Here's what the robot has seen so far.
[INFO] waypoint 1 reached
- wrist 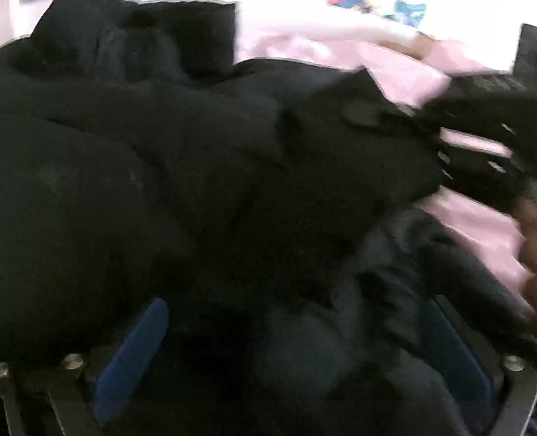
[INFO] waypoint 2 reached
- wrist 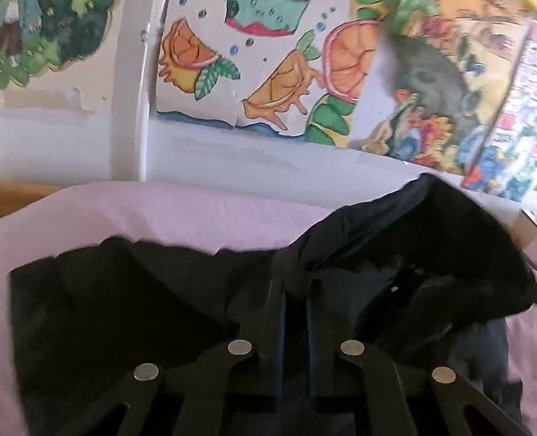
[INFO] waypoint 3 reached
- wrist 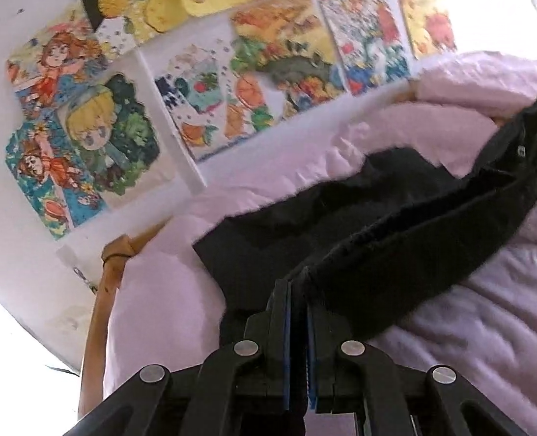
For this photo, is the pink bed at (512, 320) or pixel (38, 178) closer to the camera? the pink bed at (512, 320)
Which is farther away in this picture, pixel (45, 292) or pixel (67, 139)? pixel (45, 292)
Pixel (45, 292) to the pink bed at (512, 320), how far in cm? 129.6 centimetres
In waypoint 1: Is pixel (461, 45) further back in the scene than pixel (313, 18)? no
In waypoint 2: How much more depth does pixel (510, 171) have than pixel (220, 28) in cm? 20.4 centimetres
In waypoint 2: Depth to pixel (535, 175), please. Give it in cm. 50.3 centimetres
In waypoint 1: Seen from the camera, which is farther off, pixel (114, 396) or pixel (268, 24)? pixel (268, 24)
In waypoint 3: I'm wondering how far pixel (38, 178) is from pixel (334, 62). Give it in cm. 98.9 centimetres
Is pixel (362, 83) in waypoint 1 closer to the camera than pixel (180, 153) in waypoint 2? yes
